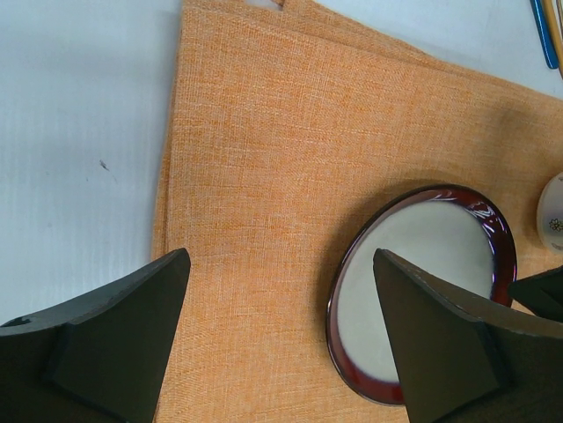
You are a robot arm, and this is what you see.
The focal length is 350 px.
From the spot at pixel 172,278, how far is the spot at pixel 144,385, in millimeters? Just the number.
38

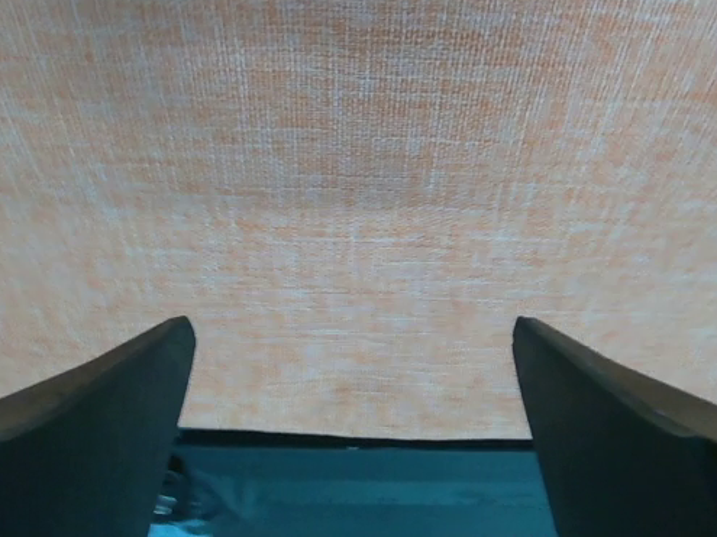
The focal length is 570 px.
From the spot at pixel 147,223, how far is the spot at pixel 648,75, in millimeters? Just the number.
168

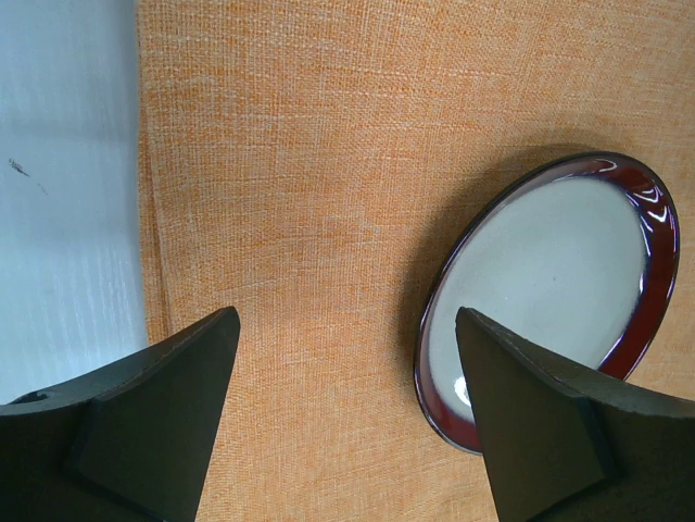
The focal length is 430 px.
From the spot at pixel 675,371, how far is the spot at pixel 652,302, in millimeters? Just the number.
110

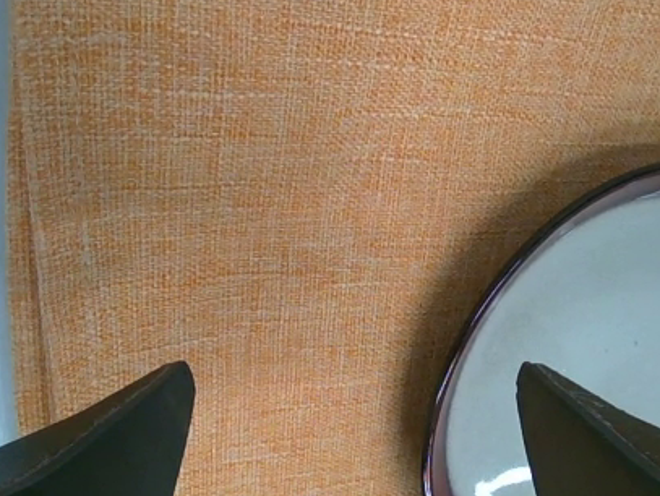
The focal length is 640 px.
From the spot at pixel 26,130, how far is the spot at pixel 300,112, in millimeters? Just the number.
71

